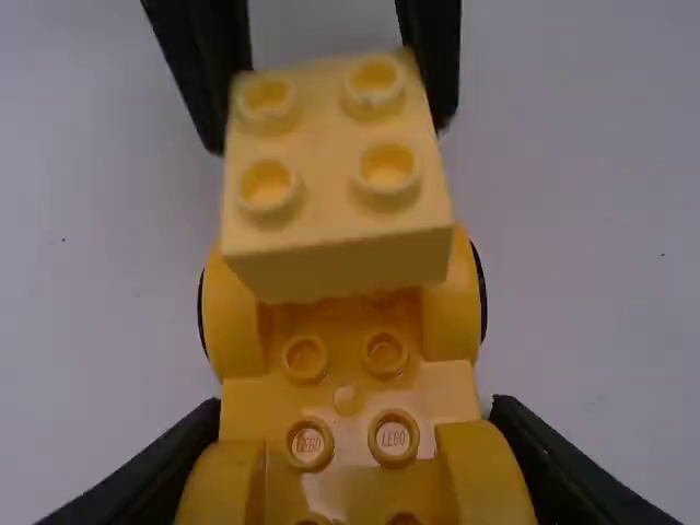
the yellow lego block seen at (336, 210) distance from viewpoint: 0.059 m.
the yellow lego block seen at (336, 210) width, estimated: 0.032 m.
